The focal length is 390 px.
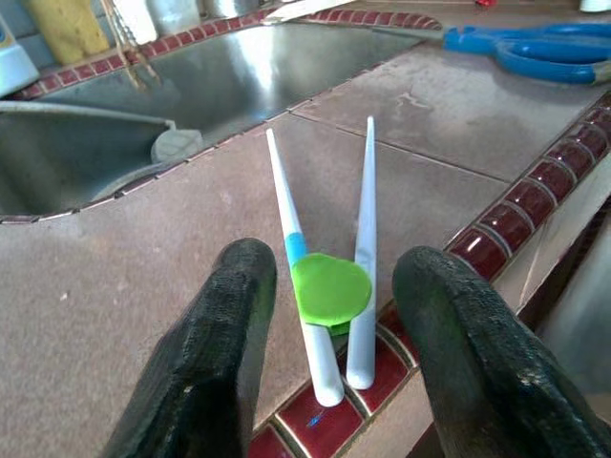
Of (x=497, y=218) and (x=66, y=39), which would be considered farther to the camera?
(x=66, y=39)

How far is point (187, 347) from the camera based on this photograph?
0.061 m

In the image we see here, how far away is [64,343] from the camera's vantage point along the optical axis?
0.427 ft

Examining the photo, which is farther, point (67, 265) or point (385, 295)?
point (67, 265)

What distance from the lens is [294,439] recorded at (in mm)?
95

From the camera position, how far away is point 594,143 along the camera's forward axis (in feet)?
0.584

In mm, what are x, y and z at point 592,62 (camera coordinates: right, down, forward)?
(172, -99, 229)

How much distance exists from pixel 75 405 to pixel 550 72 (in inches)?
10.82

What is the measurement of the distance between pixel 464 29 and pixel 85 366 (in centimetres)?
32.5

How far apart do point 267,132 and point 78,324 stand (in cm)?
14.0

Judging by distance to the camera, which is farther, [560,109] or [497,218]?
[560,109]

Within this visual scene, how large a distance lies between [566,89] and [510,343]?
0.212 m

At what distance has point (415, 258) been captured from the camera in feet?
0.329

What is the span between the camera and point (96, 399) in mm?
112

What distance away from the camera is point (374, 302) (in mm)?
119

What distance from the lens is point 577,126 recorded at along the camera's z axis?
0.185m

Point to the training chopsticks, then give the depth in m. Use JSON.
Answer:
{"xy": [329, 287], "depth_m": 0.119}

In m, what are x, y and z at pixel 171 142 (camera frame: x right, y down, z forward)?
(-0.176, -0.112, 0.507)
